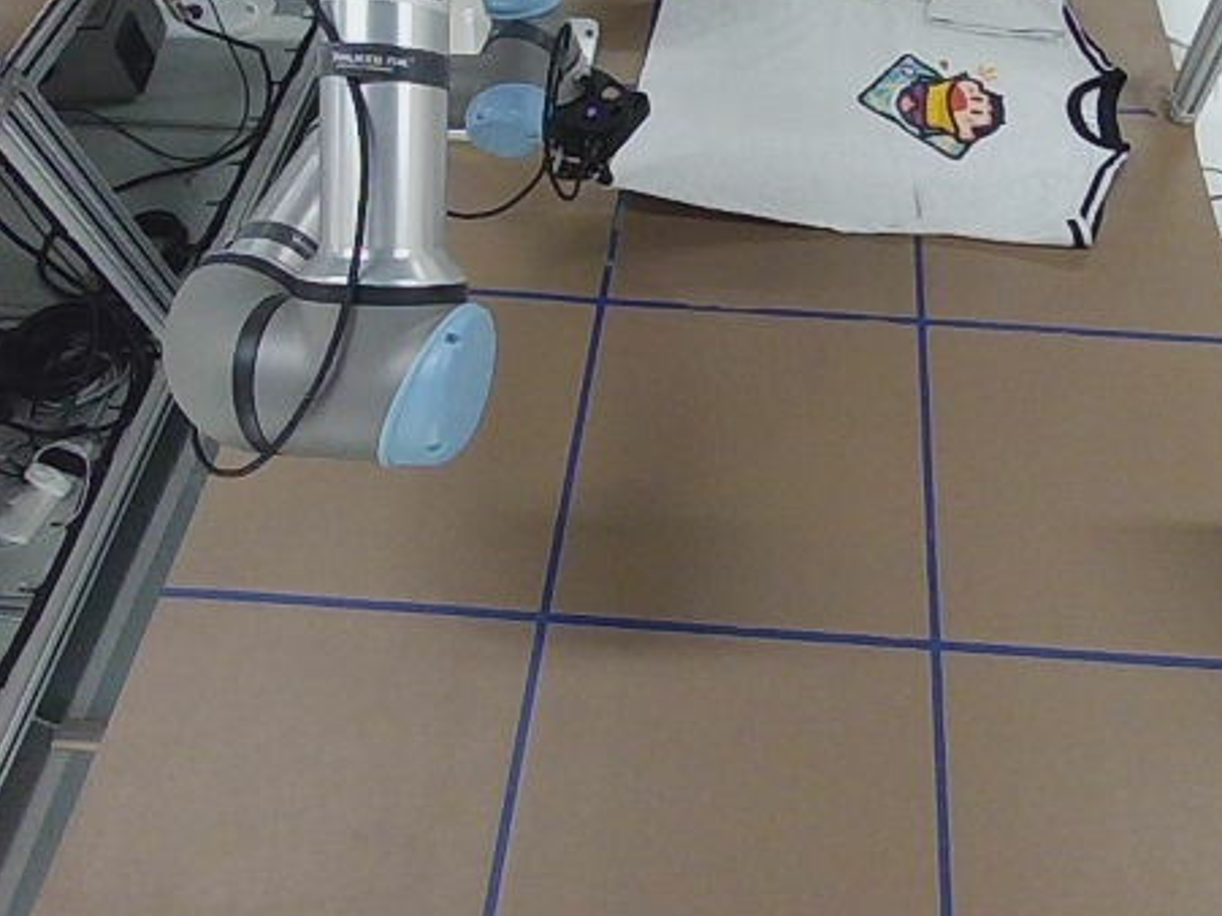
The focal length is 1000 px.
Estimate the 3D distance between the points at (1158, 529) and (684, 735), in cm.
54.8
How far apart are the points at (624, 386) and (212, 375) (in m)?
0.559
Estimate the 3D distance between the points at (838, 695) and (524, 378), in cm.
50.8
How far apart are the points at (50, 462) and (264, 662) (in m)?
1.179
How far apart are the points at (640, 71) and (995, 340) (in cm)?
67.2
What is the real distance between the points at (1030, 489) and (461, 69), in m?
0.742
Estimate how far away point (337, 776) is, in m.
0.935
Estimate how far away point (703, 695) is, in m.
0.977
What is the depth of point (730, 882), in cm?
88.6
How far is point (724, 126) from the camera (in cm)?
141.9
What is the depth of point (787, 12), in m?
1.578
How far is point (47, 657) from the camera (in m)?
1.732
